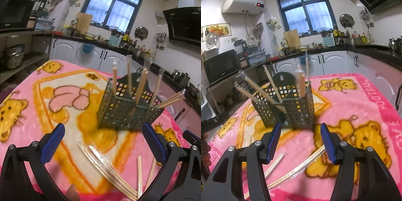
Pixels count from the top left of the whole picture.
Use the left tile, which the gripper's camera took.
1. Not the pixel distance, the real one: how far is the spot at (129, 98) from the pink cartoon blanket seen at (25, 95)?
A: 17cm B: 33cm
B
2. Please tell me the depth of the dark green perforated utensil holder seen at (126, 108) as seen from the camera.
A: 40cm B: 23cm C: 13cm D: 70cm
B
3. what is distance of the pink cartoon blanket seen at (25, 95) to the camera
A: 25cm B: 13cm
A
